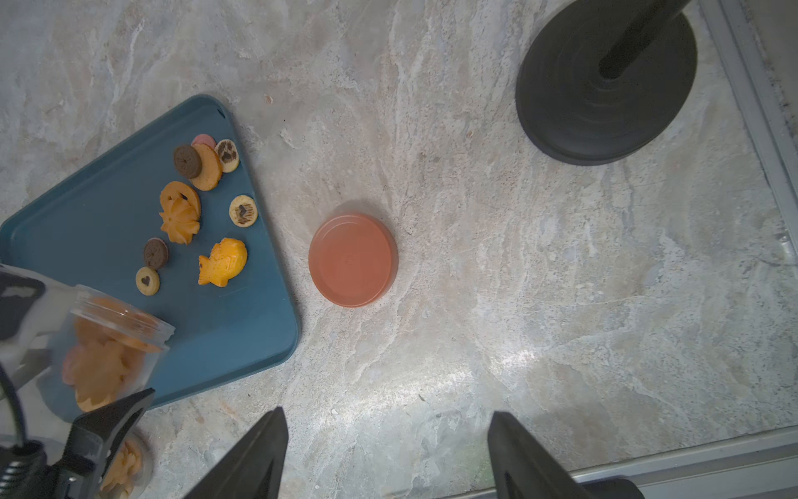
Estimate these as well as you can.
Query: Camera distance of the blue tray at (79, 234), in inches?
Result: 13.5 in
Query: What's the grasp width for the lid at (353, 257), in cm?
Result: 8.5 cm
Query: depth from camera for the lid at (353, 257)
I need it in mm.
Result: 258 mm
